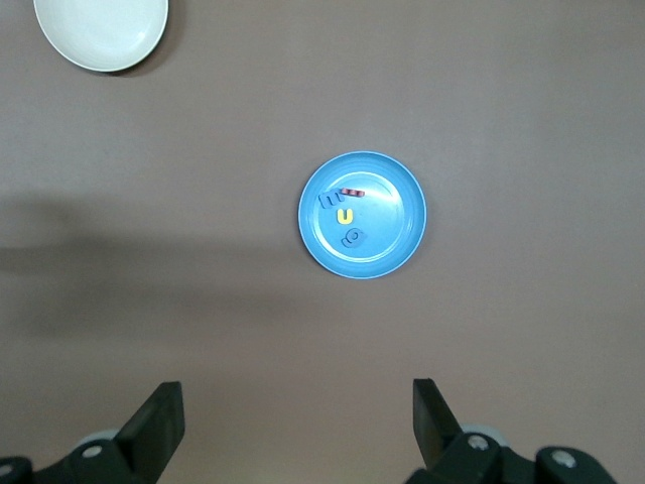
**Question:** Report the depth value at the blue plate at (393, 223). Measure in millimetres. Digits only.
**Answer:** 620

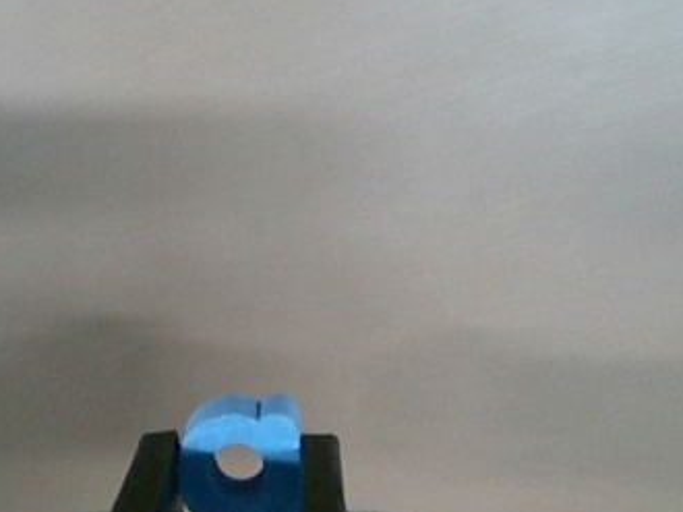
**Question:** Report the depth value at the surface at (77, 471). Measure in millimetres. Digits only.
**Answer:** 251

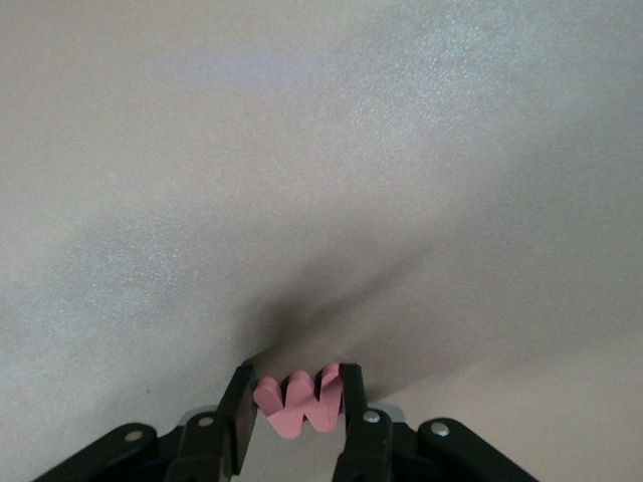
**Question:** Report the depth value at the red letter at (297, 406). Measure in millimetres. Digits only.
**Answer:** 151

